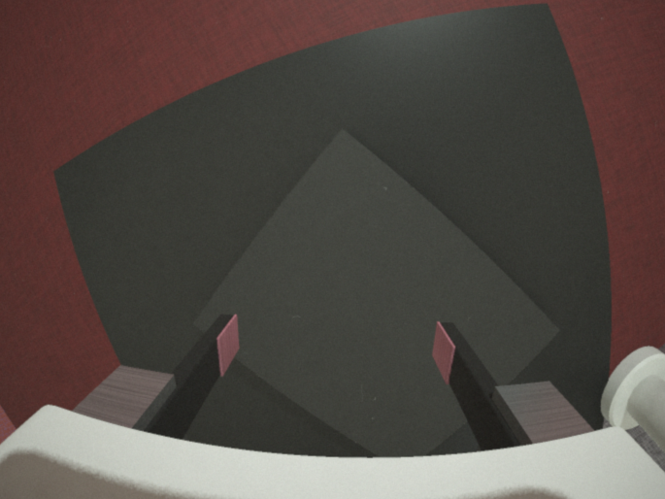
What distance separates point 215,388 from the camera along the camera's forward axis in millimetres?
284

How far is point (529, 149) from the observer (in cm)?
22.5

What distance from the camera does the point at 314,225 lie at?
0.749ft

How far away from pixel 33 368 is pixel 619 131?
2.148 feet

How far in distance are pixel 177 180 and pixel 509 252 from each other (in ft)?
0.833

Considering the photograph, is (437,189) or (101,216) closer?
(437,189)

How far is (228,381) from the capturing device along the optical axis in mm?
281

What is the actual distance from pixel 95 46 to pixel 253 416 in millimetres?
362

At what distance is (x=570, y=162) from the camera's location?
223mm

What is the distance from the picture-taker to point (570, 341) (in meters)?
0.251

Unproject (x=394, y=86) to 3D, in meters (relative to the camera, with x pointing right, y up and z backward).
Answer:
(0.042, 0.111, -0.225)

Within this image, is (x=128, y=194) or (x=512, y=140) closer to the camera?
(x=512, y=140)

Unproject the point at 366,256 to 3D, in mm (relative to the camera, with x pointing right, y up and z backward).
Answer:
(22, -5, -230)

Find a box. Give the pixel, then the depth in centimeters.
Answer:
(371,304), 23.6 centimeters

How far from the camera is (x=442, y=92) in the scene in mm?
223

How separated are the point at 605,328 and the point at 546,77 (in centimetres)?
21.7

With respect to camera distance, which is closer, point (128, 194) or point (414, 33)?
point (414, 33)

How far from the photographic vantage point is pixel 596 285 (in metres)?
0.240
